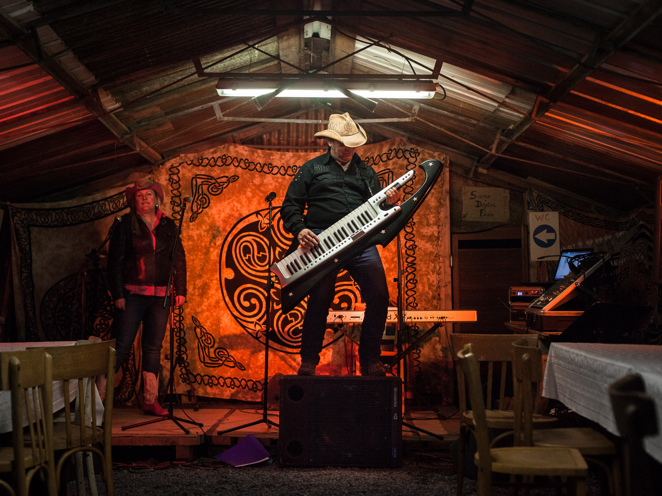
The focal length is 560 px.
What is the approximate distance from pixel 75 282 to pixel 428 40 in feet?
14.0

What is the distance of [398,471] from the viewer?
369cm

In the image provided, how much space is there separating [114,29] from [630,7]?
286 centimetres

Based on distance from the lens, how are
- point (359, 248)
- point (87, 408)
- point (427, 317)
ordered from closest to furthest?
1. point (87, 408)
2. point (359, 248)
3. point (427, 317)

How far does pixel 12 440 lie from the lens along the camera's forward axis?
88.6 inches

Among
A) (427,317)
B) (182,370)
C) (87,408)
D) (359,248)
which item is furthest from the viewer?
(182,370)

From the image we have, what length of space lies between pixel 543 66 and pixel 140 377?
4604 mm

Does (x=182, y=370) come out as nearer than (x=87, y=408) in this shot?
No

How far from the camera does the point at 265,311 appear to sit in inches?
227

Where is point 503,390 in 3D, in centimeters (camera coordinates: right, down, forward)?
(104, 86, 339)

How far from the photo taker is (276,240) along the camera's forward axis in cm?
592

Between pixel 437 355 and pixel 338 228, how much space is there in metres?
2.53

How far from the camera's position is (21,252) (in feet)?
18.3

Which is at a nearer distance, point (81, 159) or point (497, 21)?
point (497, 21)

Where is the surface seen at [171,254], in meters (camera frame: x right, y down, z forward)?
(-1.46, 0.06, 5.08)

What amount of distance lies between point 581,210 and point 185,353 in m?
4.33

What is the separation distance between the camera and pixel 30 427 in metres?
2.26

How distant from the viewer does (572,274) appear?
4537 millimetres

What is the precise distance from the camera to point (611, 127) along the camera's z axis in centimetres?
396

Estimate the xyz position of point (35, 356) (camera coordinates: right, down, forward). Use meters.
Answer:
(-1.23, 0.45, 2.28)

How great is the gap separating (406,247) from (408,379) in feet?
4.44

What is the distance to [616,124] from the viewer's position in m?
3.90

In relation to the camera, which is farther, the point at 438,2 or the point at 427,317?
the point at 427,317
